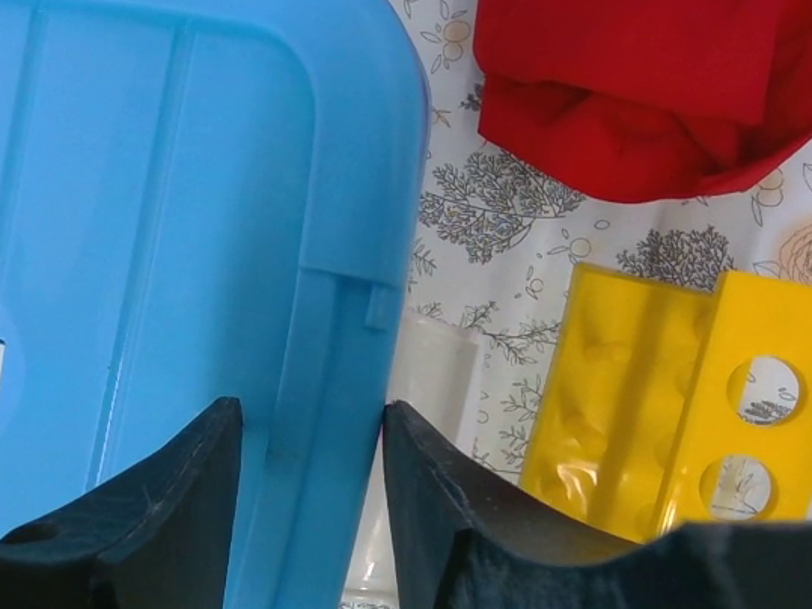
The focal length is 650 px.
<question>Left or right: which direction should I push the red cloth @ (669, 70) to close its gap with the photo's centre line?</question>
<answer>left</answer>
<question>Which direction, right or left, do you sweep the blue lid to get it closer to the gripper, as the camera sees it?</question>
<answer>right</answer>
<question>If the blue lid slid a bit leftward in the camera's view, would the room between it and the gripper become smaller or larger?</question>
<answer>larger</answer>
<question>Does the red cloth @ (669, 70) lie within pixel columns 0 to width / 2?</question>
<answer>no</answer>
